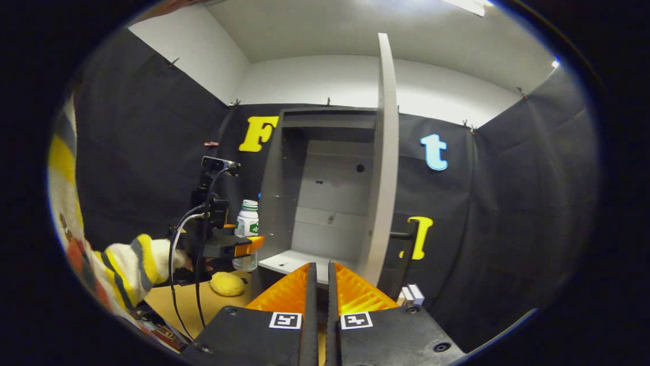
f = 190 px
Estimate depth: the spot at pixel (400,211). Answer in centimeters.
about 109.7 cm
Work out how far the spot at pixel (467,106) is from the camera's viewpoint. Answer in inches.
about 48.3 in
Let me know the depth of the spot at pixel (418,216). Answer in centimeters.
about 106.1 cm
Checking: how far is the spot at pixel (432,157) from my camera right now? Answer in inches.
about 42.7 in
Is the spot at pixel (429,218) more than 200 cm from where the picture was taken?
nope
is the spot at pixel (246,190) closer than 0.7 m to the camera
nope
